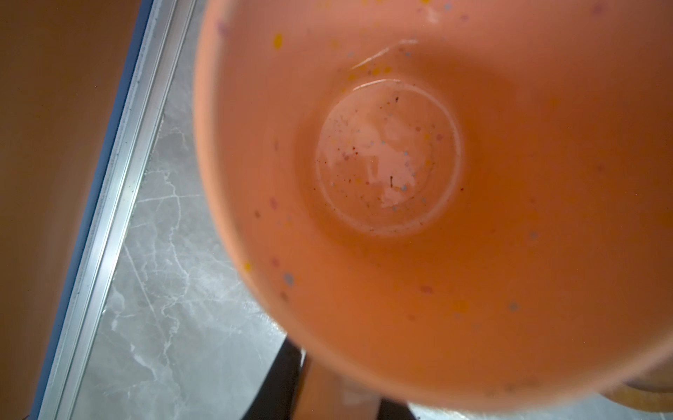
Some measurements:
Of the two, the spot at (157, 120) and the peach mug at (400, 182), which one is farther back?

the spot at (157, 120)

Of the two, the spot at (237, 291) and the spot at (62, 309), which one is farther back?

the spot at (62, 309)

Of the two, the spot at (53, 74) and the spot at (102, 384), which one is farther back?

the spot at (102, 384)

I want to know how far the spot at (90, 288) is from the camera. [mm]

161 mm

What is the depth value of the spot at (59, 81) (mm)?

145 mm

